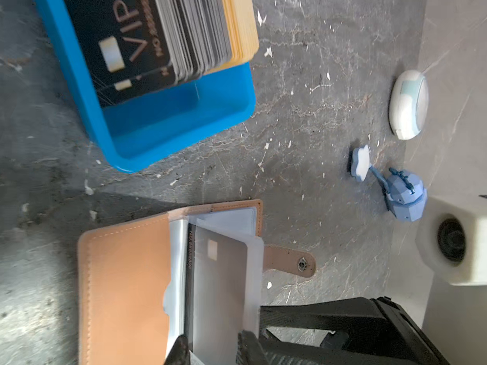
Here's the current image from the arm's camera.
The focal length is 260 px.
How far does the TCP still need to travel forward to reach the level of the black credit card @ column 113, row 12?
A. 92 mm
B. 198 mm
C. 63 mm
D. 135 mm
C

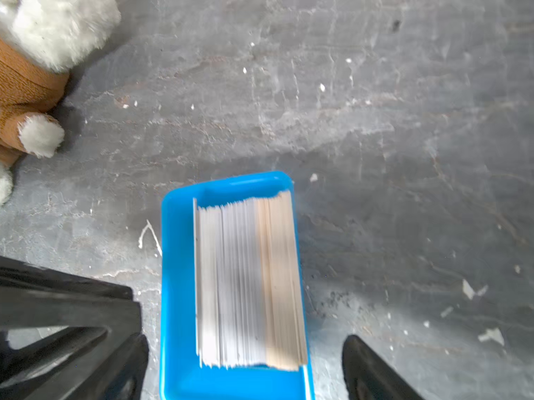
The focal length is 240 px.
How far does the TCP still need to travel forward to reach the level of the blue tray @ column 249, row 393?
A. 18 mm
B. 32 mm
A

